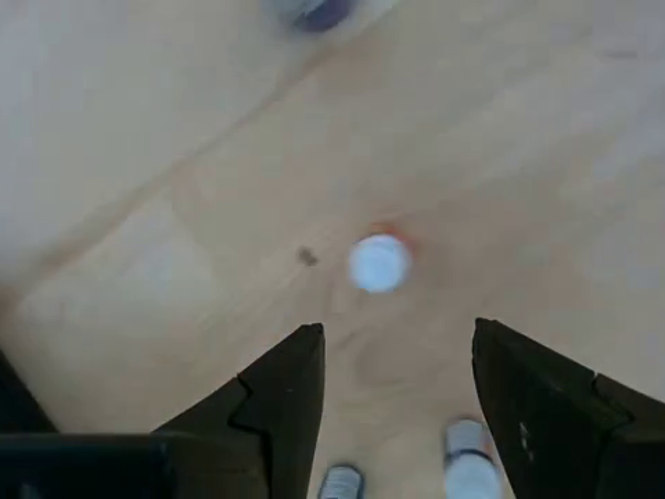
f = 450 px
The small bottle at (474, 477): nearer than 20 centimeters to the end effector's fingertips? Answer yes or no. Yes.
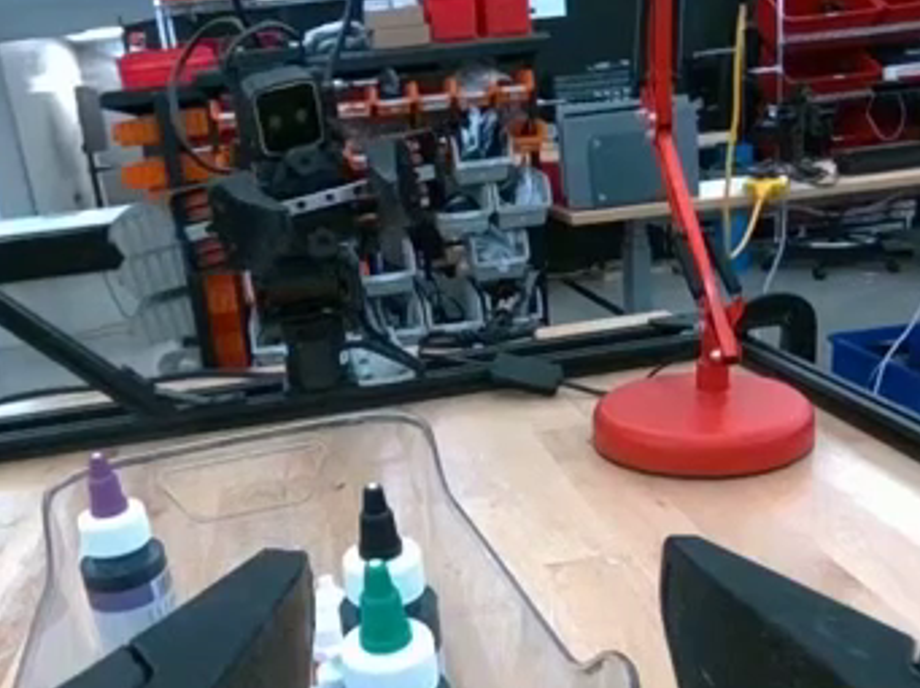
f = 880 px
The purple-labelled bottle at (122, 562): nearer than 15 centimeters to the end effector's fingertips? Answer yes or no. No.
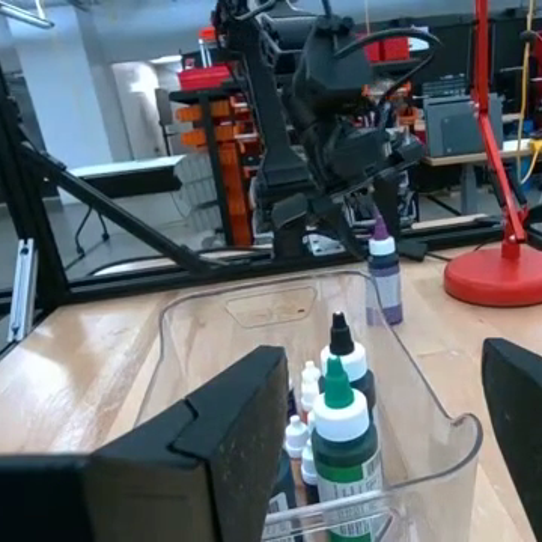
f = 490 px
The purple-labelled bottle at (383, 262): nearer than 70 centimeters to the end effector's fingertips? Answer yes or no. Yes.
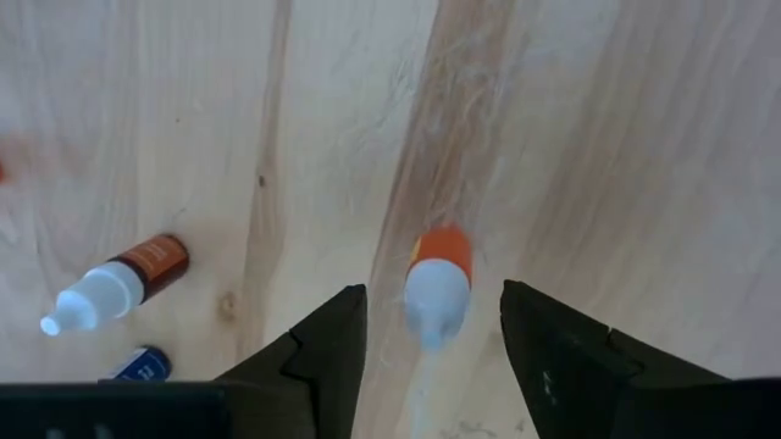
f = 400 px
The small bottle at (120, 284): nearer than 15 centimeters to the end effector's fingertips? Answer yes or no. Yes.
